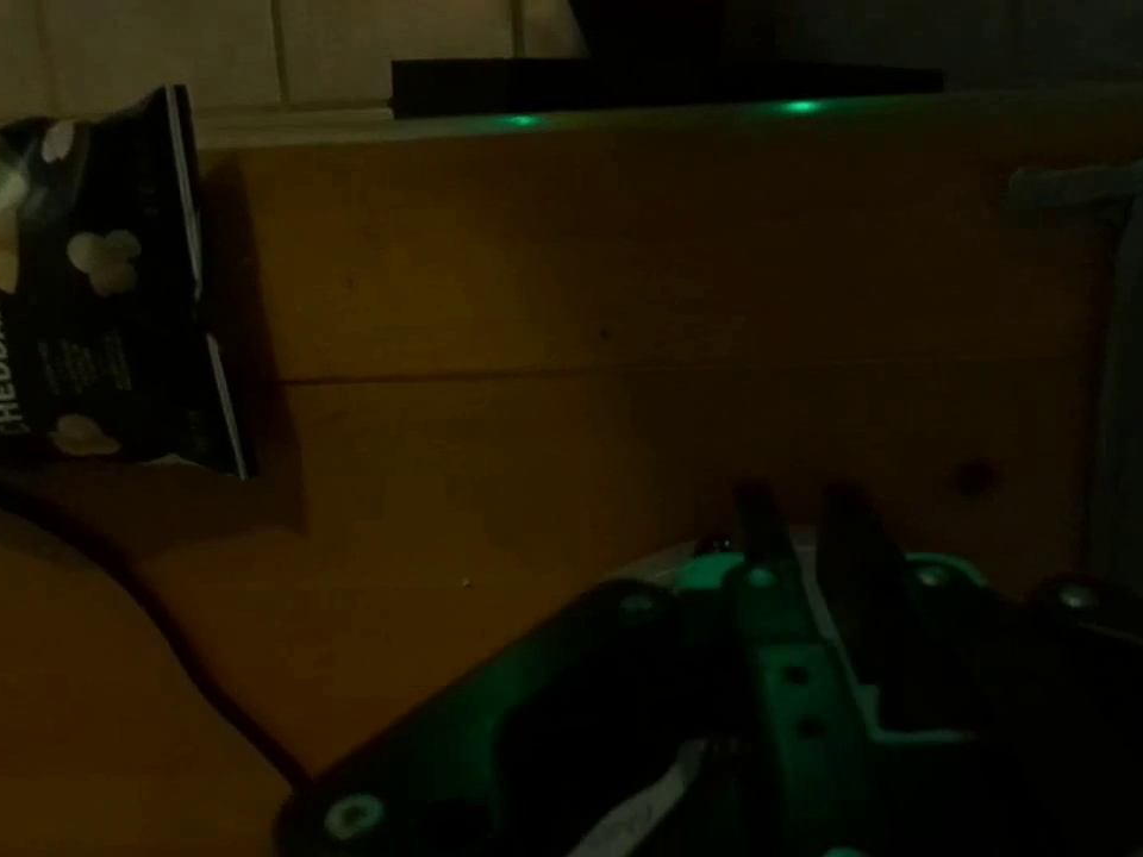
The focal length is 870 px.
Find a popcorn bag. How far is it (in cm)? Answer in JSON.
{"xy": [55, 299], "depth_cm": 26.0}
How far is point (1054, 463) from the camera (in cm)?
30.3
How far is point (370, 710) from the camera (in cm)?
33.7
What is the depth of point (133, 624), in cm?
33.2
